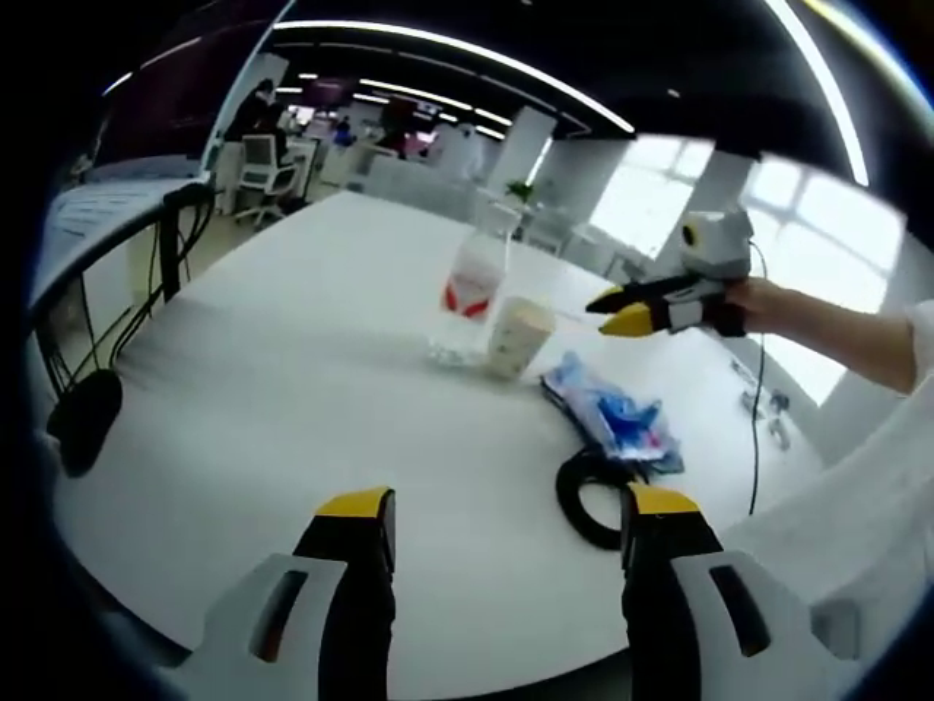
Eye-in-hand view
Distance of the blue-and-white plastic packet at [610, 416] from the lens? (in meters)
Approximately 0.31 meters.
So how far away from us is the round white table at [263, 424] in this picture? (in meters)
Approximately 0.19 meters.
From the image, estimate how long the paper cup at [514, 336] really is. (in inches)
Approximately 4 inches.
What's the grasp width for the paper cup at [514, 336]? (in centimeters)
Approximately 6 centimeters.
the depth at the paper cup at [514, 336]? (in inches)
Approximately 13 inches.
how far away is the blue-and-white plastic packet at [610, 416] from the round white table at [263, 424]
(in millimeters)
Approximately 323 millimeters.
